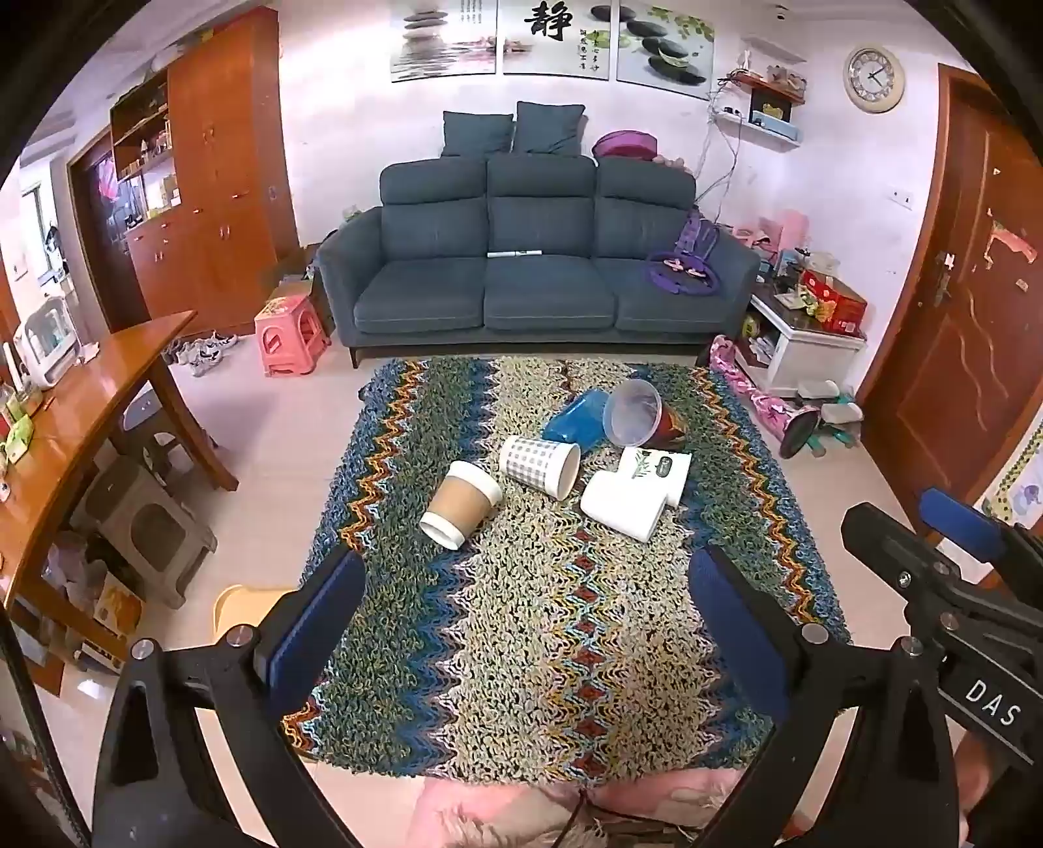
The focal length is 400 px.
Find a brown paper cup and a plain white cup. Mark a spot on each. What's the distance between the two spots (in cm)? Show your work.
Brown paper cup: pixel (469, 493), depth ≈ 44.3 cm
Plain white cup: pixel (624, 505), depth ≈ 44.5 cm
Gap across the image ≈ 17.7 cm
Depth gap = 44.5 − 44.3 = 0.2 cm
Total distance = √(gap across the image² + depth gap²) = √(17.7² + 0.2²) = 17.7 cm
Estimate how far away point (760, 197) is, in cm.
196.7
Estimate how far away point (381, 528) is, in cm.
46.9
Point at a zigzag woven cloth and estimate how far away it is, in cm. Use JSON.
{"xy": [552, 649], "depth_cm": 36.9}
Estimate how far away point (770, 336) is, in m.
1.799
